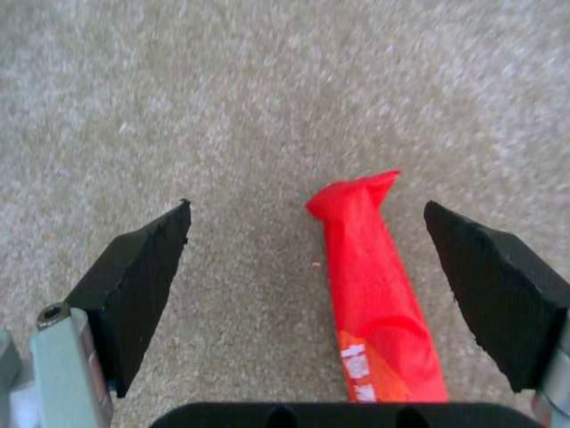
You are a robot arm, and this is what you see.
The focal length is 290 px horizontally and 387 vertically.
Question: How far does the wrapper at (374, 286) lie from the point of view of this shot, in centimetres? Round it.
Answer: 15 centimetres

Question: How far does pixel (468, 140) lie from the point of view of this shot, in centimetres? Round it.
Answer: 19 centimetres

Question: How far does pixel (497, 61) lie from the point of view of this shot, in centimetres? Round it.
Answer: 20 centimetres

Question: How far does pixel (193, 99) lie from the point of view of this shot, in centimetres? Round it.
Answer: 20 centimetres

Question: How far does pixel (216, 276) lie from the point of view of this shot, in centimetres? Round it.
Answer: 18 centimetres

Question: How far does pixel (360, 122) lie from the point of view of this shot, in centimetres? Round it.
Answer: 19 centimetres

